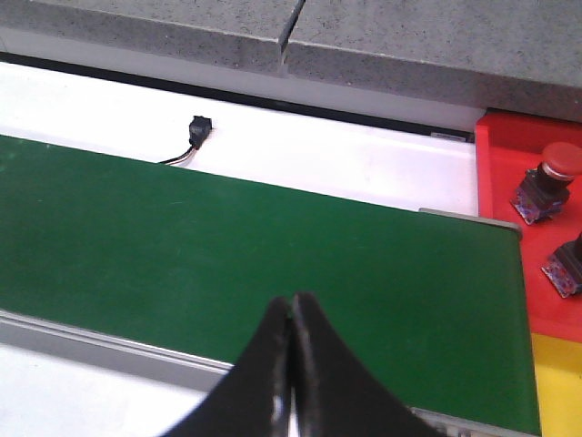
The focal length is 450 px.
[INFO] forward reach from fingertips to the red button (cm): 28.0
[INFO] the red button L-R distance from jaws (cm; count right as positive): 22.9
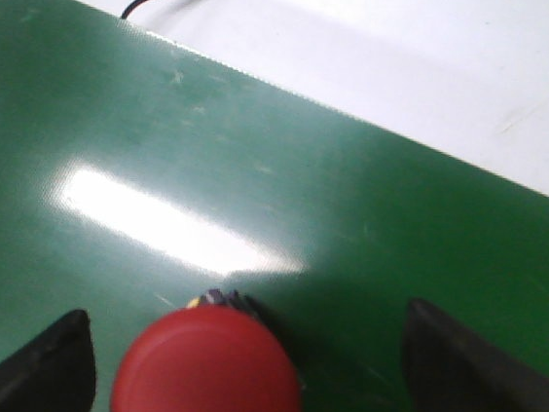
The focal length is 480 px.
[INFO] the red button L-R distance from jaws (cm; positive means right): -1.0
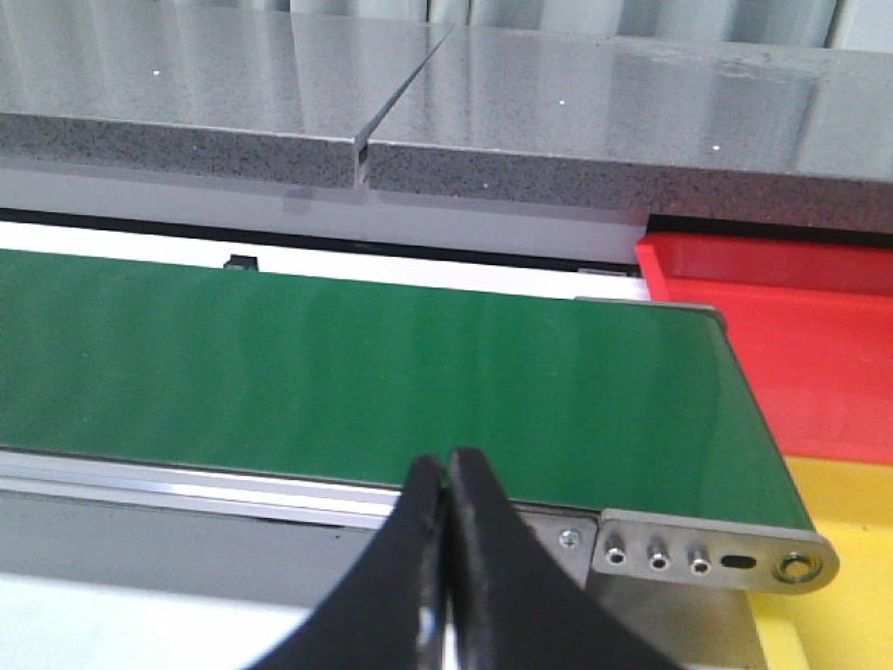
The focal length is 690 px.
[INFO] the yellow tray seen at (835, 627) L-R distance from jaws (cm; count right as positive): 15.6
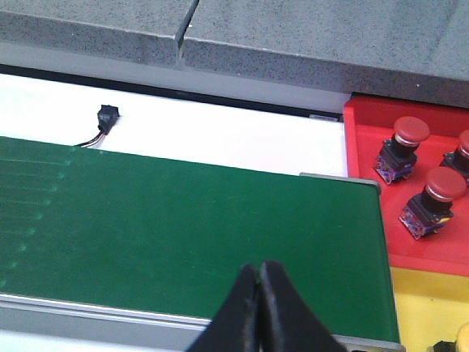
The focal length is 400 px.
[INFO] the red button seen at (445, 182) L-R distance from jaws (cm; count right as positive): 17.3
